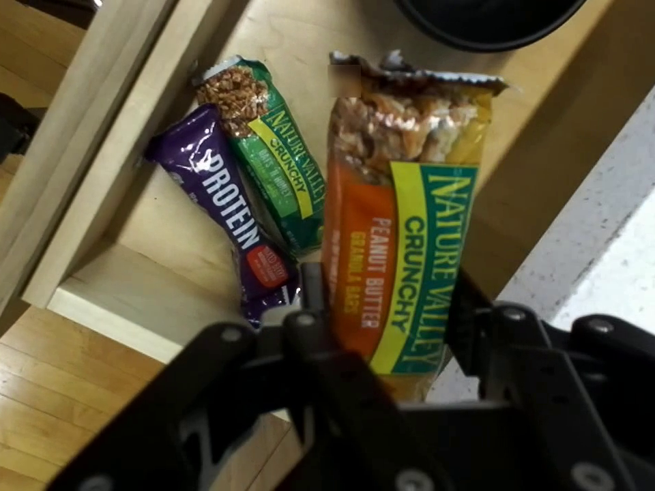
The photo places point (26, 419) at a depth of 107.6 centimetres.
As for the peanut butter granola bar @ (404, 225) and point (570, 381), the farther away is the peanut butter granola bar @ (404, 225).
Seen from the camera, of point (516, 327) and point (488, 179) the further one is point (488, 179).
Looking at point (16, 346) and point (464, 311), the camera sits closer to point (464, 311).
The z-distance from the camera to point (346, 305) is 14.6 centimetres.
